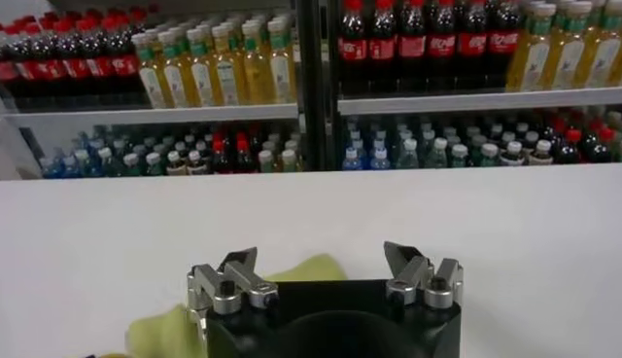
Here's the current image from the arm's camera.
The surface at 120,259 closer than the surface at 164,204? Answer yes or no.
=> Yes.
I'd like the distance from the camera to the surface at 179,112. A rough figure will do.
=> 88 cm.
Compute the depth of the surface at 19,48 in camera coordinates. A rough figure will do.
=> 87 cm.
What's the straight distance from the surface at 179,112 over to the surface at 242,196? A rough figure will do.
=> 63 cm.
camera-to-surface at 509,70 minus camera-to-surface at 524,254? A rough figure will do.
=> 55 cm.
Estimate the distance that separates the surface at 19,48 and the surface at 509,70. A rough figure will do.
=> 129 cm.
